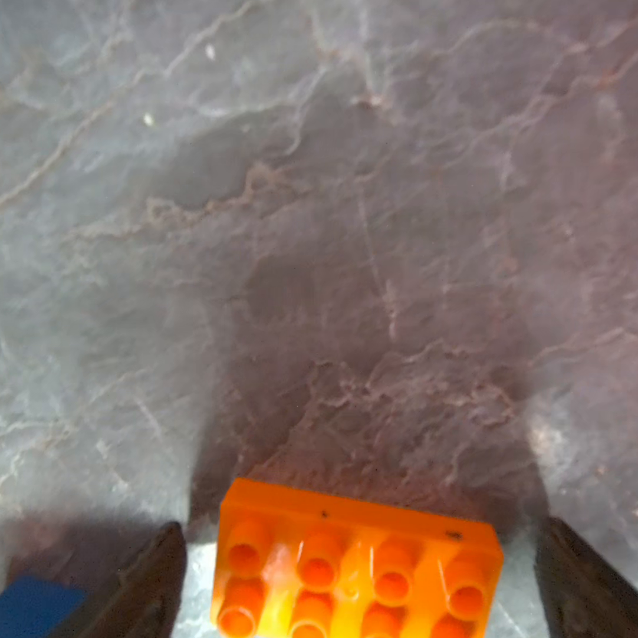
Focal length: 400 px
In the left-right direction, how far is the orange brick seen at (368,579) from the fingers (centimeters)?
right 0.4 centimetres
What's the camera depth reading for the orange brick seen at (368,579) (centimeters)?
9.0 centimetres
